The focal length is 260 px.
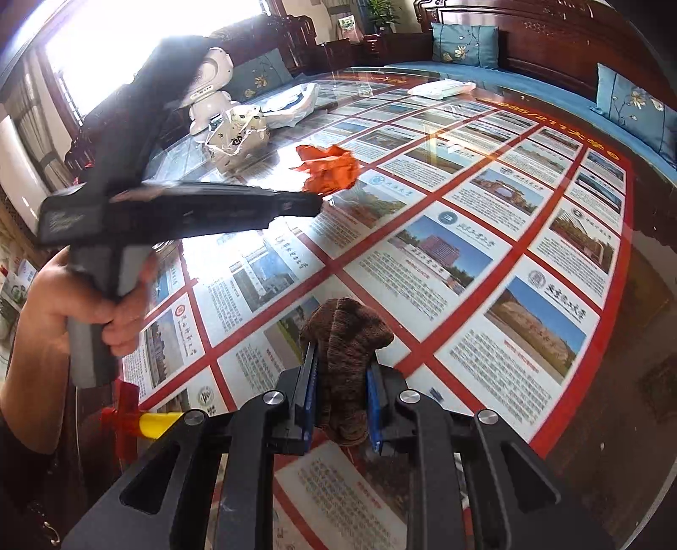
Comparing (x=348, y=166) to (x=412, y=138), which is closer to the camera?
(x=348, y=166)

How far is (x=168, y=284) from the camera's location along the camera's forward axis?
0.217 m

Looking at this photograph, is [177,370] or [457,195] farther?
[457,195]

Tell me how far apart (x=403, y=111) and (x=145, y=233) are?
405 mm

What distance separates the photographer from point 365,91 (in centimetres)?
47.8

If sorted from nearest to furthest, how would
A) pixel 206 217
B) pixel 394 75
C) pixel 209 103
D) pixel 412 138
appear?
pixel 206 217
pixel 412 138
pixel 394 75
pixel 209 103

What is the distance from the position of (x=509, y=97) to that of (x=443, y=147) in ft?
1.166

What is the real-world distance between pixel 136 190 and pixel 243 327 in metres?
0.113

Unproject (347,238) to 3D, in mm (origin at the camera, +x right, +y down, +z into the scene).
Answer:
(8, -33, 189)

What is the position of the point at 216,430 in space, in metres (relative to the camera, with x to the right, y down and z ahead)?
(-0.038, 0.047, 0.067)

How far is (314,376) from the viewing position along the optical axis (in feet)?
0.309

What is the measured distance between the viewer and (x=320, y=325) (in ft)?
0.400

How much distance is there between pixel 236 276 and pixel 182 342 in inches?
2.71

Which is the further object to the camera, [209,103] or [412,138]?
[209,103]

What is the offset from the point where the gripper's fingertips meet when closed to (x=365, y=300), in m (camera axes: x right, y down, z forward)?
(0.016, -0.027, 0.025)

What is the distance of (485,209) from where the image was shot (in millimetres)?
175

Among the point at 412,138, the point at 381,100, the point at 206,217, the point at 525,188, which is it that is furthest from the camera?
the point at 381,100

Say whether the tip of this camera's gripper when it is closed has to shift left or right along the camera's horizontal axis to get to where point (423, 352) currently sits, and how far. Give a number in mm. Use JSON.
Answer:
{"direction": "right", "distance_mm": 44}

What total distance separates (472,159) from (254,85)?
1.887 m

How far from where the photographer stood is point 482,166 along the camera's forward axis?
208 millimetres

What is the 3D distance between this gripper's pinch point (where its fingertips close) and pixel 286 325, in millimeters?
44

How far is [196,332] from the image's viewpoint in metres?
0.173

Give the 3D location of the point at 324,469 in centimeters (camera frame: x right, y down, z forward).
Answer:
(-0.6, 9.0, 10.3)

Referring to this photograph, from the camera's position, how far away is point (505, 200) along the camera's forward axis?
175 mm

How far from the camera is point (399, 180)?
0.220m

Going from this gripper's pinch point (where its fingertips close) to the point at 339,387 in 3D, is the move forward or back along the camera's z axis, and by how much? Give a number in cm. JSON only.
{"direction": "back", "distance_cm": 2.9}

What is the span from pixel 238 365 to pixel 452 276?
14.3cm
